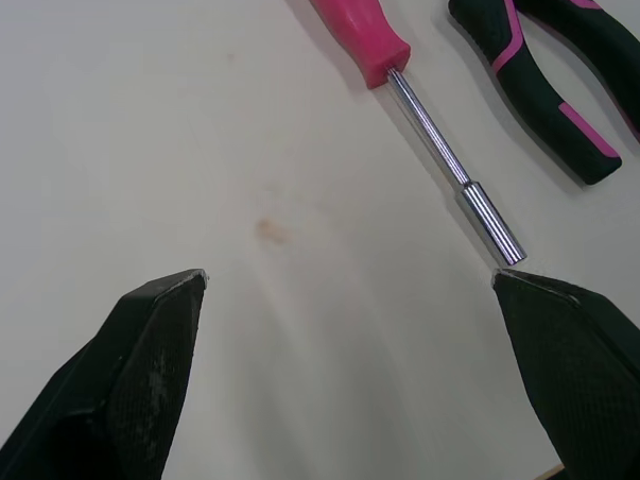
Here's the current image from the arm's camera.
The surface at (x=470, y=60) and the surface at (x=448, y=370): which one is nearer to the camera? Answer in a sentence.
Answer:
I'd say the surface at (x=448, y=370).
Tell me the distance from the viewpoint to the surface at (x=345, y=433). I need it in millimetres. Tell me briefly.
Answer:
Approximately 146 millimeters.
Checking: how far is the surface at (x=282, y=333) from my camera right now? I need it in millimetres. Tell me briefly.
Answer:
Depth: 155 millimeters.
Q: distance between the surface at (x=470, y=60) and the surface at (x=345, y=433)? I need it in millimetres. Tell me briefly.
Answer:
About 159 millimeters, straight-line.
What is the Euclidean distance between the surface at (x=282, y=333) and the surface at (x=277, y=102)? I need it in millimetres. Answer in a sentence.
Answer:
They're about 97 millimeters apart.
